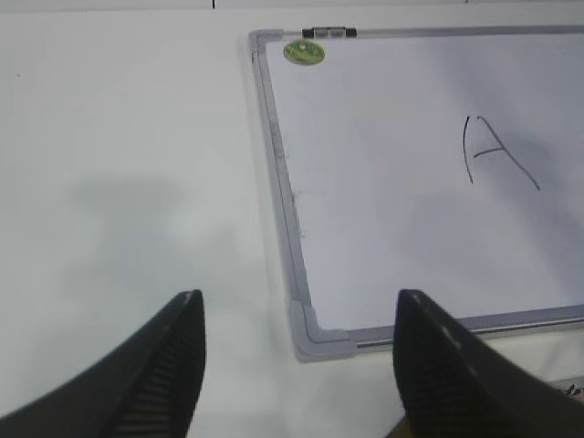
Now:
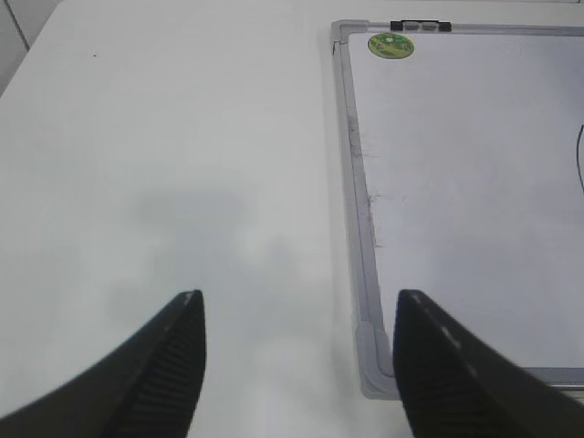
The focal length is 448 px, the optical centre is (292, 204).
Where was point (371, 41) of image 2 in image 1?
[286, 49]
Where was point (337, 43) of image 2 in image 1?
[255, 52]
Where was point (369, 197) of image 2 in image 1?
[293, 194]
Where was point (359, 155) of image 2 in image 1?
[281, 157]
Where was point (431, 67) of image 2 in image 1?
[340, 72]
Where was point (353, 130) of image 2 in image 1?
[276, 134]
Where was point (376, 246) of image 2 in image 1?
[301, 236]
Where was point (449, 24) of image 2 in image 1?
[354, 29]
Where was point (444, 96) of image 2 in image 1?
[353, 97]
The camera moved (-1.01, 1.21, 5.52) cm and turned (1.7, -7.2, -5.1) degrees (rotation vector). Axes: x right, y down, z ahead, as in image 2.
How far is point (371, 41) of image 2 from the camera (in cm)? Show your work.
Match in image 1: (286, 49)
Lens distortion: small
Without the rotation = (286, 49) rotated by (-1.7, 7.2, 5.1) degrees = (355, 65)
Parallax in y = 65 - 41 = 24 px
Pixels from centre = 65 - 204 = -139 px
Depth = (focal length * move down - pixels from centre * move ahead) / parallax = (448 * 1.21 - (-139) * 5.52) / 24 = (542.08 - (-767.28)) / 24 = 1309.36 / 24 = 54.6 cm
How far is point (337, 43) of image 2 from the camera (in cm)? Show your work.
Match in image 1: (255, 52)
Lens distortion: small
Without the rotation = (255, 52) rotated by (-1.7, 7.2, 5.1) degrees = (324, 67)
Parallax in y = 67 - 43 = 24 px
Pixels from centre = 67 - 204 = -137 px
Depth = (focal length * move down - pixels from centre * move ahead) / parallax = (448 * 1.21 - (-137) * 5.52) / 24 = (542.08 - (-756.24)) / 24 = 1298.32 / 24 = 54.1 cm
